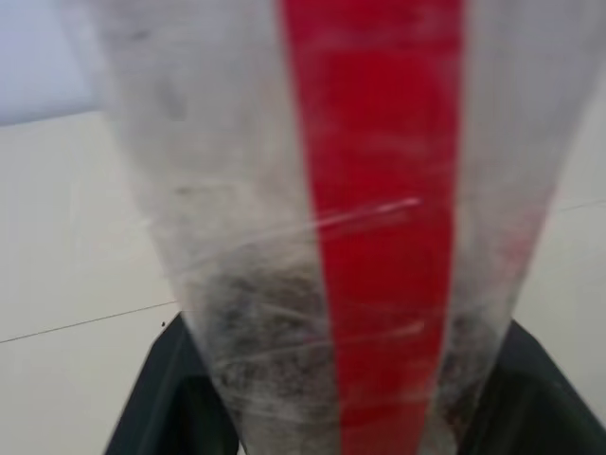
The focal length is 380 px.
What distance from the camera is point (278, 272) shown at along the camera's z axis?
0.097 metres

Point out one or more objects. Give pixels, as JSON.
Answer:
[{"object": "vertical red strip", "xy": [388, 237]}]

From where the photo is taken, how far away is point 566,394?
0.061 m

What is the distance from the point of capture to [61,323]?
17.9 cm

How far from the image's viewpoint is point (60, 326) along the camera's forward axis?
17.8cm

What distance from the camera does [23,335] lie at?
0.176 metres

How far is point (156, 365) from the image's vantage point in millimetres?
65

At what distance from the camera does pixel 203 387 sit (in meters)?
0.063
